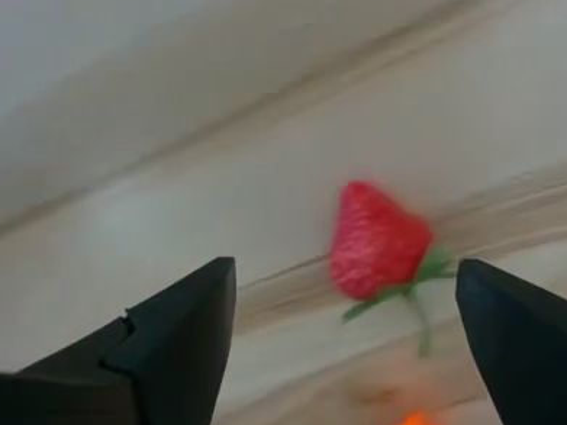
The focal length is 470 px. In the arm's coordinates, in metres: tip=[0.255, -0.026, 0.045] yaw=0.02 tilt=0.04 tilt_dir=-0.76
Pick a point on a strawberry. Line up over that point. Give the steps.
Strawberry: at (383, 257)
Spot straight below the gripper: (330, 186)
Gap right in the picture: about 0.017 m
Gap up in the picture: about -0.018 m
Picture right, in the arm's axes = (cos(yaw), sin(yaw)) = (cos(0.02), sin(0.02)) = (1.000, 0.020)
Picture up, in the arm's axes = (-sin(yaw), cos(yaw)) = (-0.020, 1.000)
Move = gap right * picture right + gap up * picture up = 0.017 * (1.000, 0.020) + (-0.018) * (-0.020, 1.000) = (0.017, -0.018) m
Target = tip + move = (0.255, -0.026) + (0.017, -0.018) = (0.272, -0.044) m
Length of the move = sqrt(0.017^2 + (-0.018)^2) = 0.025 m
Lined up before moving (within 0.02 m)? 0.025 >= 0.02, so no
